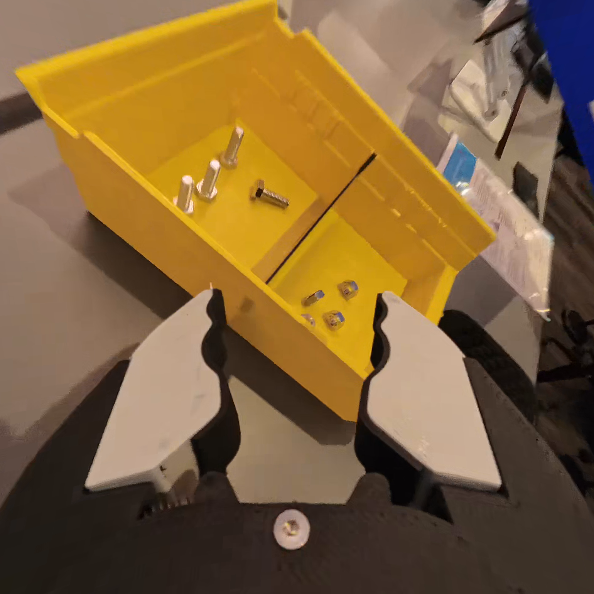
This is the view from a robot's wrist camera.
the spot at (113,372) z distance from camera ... 8.5 cm
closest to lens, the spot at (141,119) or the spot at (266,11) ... The spot at (141,119)
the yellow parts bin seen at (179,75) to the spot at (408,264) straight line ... 27.0 cm
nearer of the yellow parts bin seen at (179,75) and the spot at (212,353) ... The spot at (212,353)
